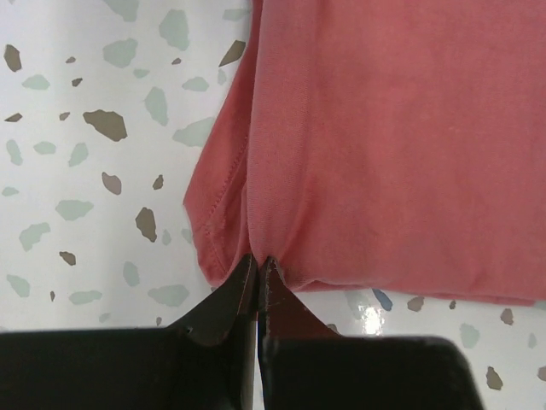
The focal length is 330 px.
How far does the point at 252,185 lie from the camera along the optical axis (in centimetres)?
14.9

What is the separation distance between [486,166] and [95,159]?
0.707 feet

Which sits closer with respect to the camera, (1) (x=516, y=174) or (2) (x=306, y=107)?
(2) (x=306, y=107)

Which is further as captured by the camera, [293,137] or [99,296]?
[99,296]

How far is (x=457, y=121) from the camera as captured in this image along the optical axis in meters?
0.181

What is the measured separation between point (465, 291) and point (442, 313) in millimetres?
20

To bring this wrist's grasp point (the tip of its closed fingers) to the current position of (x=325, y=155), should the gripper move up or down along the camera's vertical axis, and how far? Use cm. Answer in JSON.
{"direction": "up", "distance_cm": 5.2}

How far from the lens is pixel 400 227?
17.8 centimetres

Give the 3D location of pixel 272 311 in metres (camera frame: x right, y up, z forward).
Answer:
(-0.002, -0.026, 0.085)

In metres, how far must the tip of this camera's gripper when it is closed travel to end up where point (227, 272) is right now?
0.035

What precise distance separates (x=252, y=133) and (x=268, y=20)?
0.173 feet

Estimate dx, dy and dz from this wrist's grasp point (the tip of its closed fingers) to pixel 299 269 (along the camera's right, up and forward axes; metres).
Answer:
(0.019, -0.007, 0.024)

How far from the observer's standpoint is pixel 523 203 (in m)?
0.184

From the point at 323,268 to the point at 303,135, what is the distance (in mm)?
69

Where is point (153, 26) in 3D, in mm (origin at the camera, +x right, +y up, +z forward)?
(-68, 97, 178)

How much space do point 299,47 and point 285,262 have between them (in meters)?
0.105

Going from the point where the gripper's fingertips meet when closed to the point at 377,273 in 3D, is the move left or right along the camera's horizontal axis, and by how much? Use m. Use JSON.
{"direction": "right", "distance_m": 0.061}

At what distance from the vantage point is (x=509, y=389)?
0.643 ft

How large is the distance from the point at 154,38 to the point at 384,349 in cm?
19.5

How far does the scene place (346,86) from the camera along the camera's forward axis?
177 mm

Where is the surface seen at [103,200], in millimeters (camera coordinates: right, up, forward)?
(-96, 4, 181)

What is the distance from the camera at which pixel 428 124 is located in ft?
0.592

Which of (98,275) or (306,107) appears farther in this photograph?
(98,275)

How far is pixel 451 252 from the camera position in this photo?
0.593 feet

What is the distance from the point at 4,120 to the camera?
0.177 metres
